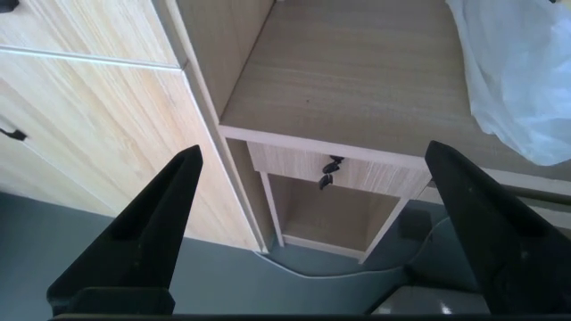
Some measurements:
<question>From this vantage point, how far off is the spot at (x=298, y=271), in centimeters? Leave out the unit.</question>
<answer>100.0</answer>
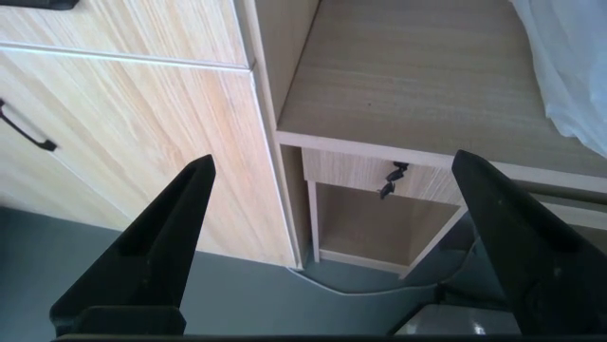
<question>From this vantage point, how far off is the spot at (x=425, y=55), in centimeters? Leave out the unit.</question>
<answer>48.4</answer>
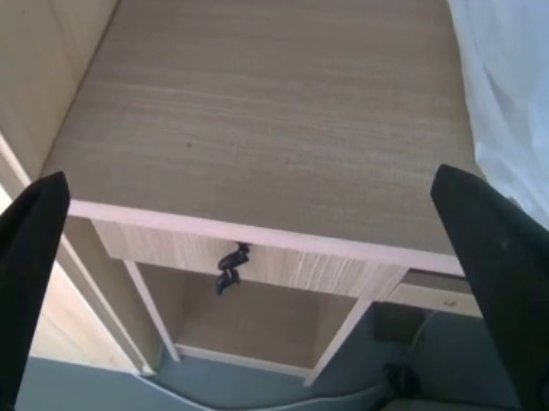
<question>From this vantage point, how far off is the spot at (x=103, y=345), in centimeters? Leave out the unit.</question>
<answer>72.5</answer>
